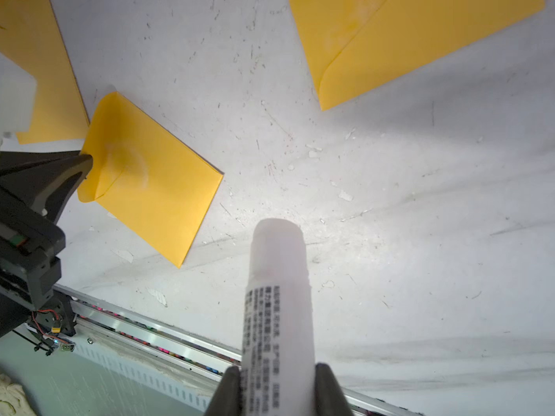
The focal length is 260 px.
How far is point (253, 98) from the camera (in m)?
0.184
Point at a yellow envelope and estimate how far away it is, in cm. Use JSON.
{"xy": [150, 180], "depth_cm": 24.1}
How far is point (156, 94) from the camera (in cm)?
20.7
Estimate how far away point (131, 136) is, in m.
0.230
